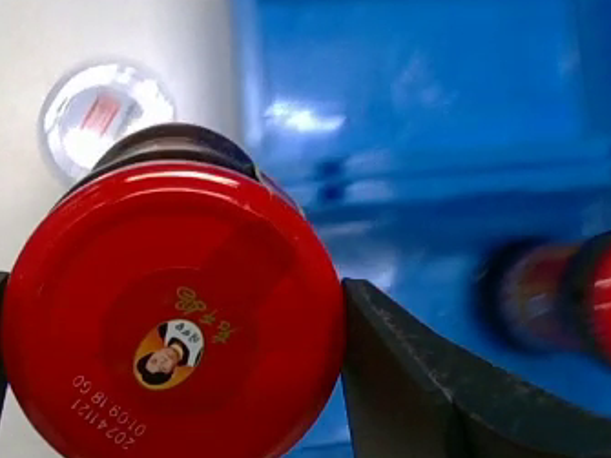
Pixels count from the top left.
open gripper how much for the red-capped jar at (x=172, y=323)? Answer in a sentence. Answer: The red-capped jar at (x=172, y=323) is roughly 6.3 cm across.
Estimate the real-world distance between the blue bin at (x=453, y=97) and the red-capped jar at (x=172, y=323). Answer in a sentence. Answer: The estimated distance from the red-capped jar at (x=172, y=323) to the blue bin at (x=453, y=97) is 35.5 cm.
